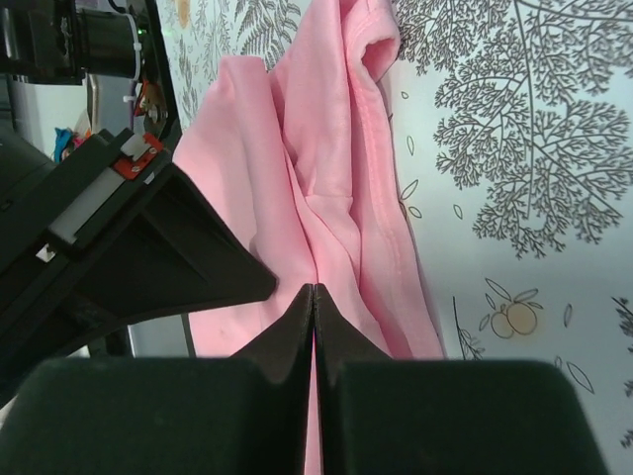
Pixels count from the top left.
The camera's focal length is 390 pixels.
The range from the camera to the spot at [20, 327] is 11.4 centimeters.
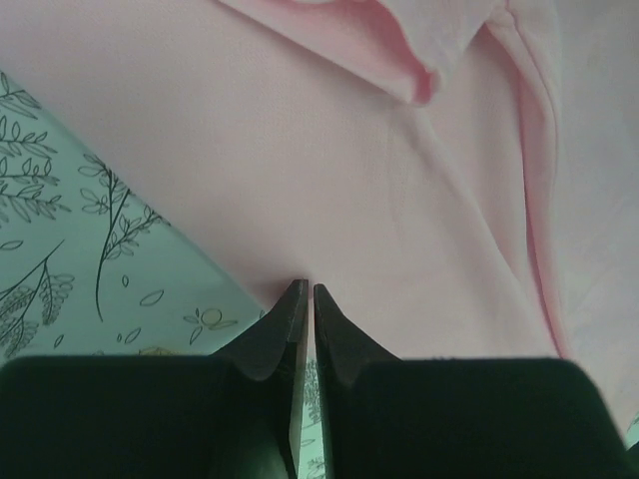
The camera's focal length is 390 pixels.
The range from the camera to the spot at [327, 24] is 12.5 centimeters.
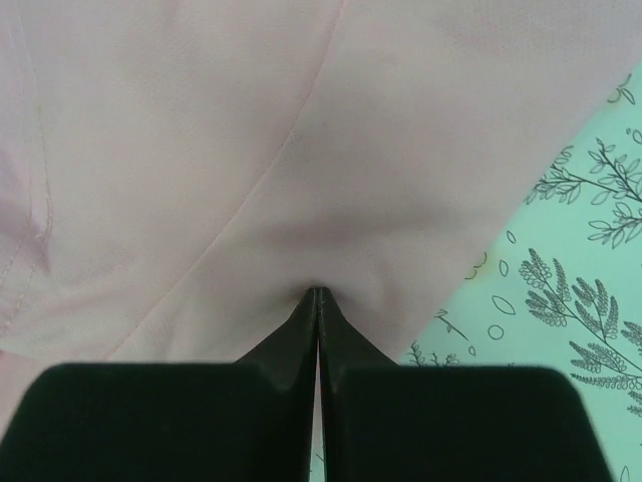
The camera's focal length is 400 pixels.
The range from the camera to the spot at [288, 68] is 13.4 centimeters.
